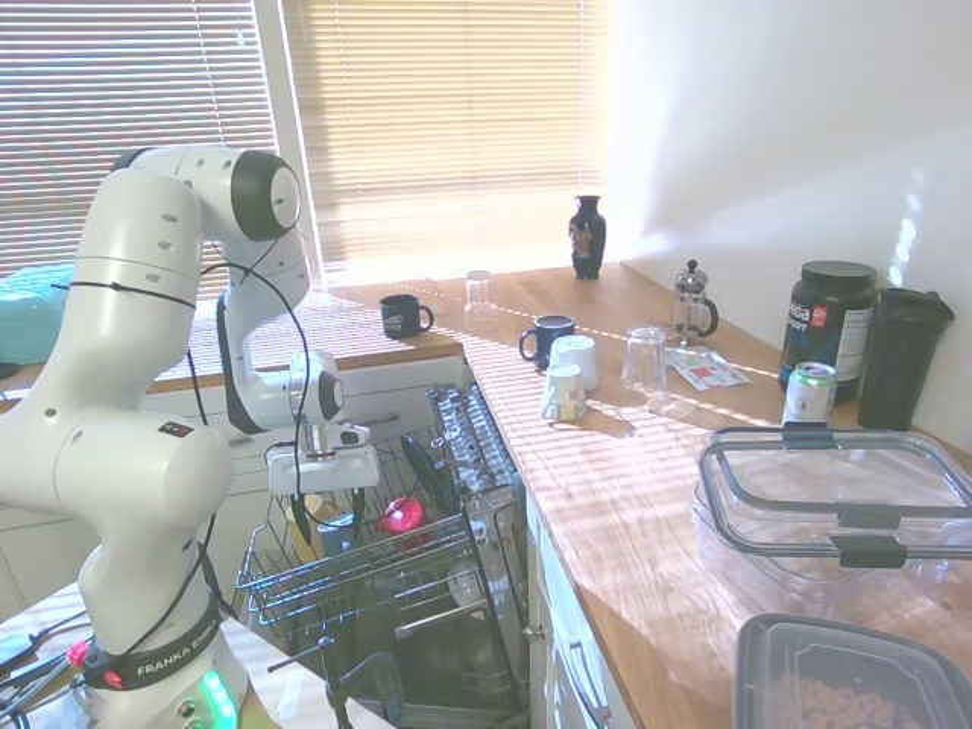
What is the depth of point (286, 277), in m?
0.819
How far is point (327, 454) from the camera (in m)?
1.064
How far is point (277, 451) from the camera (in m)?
1.085
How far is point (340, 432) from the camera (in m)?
1.057
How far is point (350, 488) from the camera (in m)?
1.081
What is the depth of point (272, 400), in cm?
94.9
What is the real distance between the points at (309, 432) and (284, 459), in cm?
7.8
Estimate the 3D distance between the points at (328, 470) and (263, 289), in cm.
39.1
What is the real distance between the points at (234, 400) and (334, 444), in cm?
19.3
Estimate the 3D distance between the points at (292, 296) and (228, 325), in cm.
11.1
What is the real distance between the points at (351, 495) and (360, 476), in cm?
4.2
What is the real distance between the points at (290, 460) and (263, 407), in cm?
16.3
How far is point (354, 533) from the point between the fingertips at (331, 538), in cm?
4.7
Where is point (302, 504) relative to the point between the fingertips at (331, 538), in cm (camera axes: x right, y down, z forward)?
-4.9, -6.5, -1.3
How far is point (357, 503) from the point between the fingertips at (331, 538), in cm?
8.5
